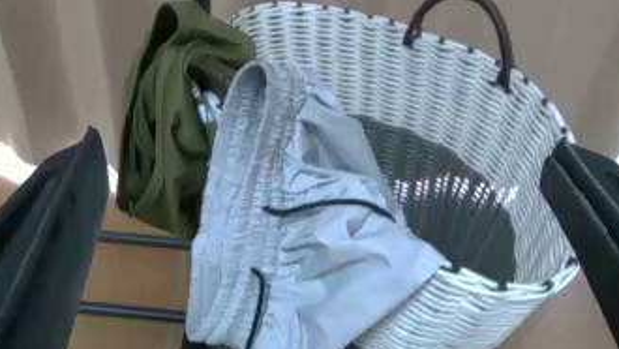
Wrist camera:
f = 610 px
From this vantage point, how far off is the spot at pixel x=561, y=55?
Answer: around 42.8 in
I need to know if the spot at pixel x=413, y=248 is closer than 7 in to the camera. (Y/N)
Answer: N
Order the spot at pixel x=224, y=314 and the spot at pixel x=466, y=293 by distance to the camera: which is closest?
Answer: the spot at pixel x=466, y=293
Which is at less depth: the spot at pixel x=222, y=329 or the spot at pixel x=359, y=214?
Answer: the spot at pixel x=359, y=214
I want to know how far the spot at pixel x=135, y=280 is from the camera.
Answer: around 35.4 in
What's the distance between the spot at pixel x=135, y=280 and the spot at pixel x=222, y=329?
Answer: around 16.8 in
